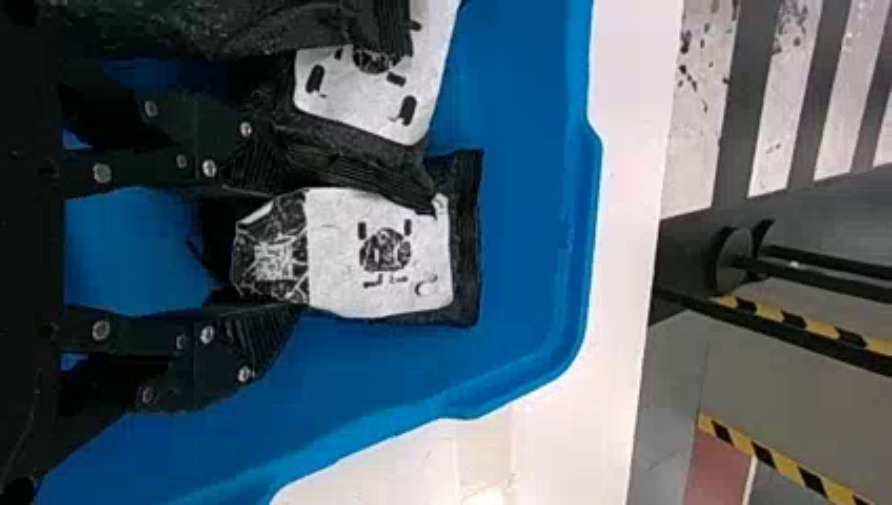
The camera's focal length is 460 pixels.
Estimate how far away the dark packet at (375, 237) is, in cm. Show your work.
Actual size ≈ 10.7 cm
Endpoints: (235, 235), (479, 239)
Size in pixels = sqrt((479 - 235)^2 + (239 - 235)^2) = 244 px
Depth = focal length * actual size / size in pixels = 460 * 10.7 / 244 = 20.2 cm
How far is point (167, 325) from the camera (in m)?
0.114
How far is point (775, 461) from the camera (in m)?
2.021
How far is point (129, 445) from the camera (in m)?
0.161
